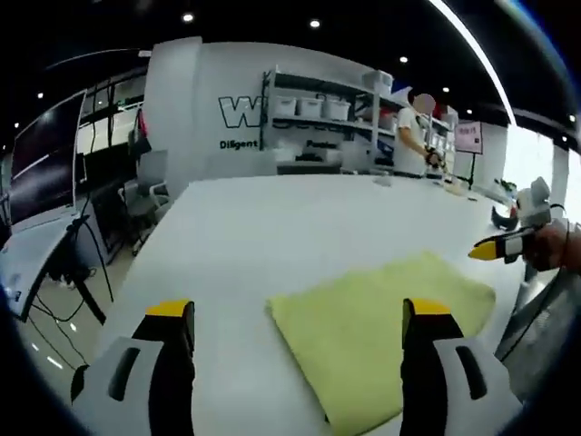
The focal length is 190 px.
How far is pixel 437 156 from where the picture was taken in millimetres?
1158

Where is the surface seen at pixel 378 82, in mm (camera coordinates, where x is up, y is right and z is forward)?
(2028, 1246, 2156)

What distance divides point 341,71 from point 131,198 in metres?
3.513

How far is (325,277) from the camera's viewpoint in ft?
0.986

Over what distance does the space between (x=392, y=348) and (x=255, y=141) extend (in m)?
2.716

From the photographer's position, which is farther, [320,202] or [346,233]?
[320,202]

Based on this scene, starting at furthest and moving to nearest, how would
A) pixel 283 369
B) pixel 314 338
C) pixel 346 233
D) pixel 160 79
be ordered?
pixel 160 79 > pixel 346 233 > pixel 314 338 > pixel 283 369

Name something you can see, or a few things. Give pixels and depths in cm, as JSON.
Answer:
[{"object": "white table", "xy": [271, 227], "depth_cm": 46.9}]

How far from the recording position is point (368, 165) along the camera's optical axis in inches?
94.29

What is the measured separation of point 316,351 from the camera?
0.175 meters

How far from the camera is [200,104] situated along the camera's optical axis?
2022 millimetres

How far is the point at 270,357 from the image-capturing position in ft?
0.552

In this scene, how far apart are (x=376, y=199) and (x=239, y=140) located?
2242 millimetres

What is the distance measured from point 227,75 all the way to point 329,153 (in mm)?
1812

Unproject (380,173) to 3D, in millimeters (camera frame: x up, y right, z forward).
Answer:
(538, 1053, 2154)

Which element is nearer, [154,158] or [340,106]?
[154,158]

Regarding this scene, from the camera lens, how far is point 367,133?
9.611 ft

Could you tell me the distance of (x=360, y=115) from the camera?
265.6 cm
